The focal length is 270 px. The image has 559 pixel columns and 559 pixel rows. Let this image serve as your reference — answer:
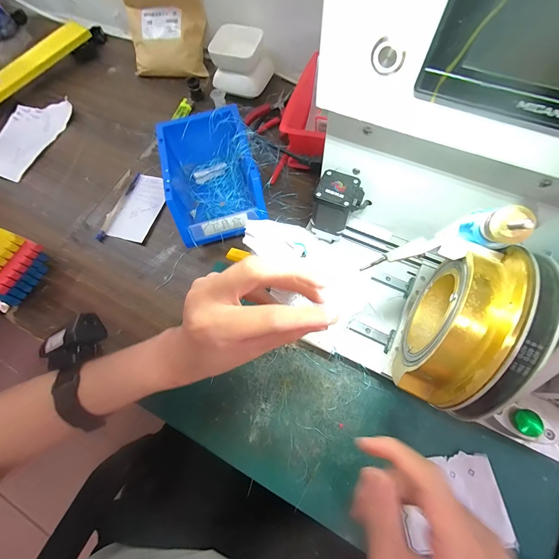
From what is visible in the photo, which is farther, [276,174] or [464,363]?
[276,174]

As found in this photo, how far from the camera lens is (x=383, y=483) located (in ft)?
0.55

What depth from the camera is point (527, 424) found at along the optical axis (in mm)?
257

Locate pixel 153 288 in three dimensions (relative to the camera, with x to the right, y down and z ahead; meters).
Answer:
(-0.179, 0.013, 0.385)

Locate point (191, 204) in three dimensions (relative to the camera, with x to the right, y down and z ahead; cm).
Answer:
(-13.8, -11.7, 42.4)

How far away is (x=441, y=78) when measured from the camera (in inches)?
6.26

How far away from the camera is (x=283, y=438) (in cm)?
30.7

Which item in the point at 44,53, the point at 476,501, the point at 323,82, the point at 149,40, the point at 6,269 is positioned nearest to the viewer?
the point at 323,82

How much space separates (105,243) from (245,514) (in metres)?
0.44

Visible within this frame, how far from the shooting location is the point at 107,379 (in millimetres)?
260

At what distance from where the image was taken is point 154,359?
25.7 cm

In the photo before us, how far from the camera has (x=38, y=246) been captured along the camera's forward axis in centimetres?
38.8

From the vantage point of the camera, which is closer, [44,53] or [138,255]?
[138,255]

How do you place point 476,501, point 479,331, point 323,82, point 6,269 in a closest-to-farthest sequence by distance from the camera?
point 479,331 < point 323,82 < point 476,501 < point 6,269

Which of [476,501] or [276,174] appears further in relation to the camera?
[276,174]

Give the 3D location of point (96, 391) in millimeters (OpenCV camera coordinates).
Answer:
(-174, 107, 257)

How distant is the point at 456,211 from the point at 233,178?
303 mm

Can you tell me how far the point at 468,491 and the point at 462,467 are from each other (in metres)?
0.02

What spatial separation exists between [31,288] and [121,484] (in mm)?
300

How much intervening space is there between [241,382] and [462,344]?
24.6 cm

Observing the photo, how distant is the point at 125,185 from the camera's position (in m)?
0.46

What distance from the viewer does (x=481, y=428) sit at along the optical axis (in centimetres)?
29.8

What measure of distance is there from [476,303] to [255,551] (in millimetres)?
418
